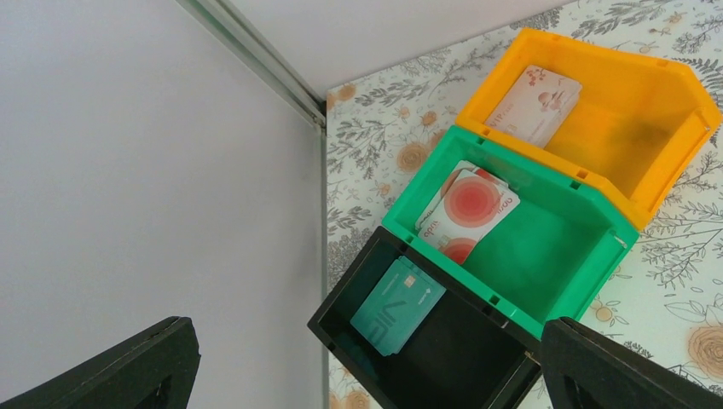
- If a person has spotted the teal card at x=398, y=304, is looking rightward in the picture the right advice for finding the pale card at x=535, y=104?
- yes
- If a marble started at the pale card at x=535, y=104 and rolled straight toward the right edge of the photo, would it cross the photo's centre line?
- no
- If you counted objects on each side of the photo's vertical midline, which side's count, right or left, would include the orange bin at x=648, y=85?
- right
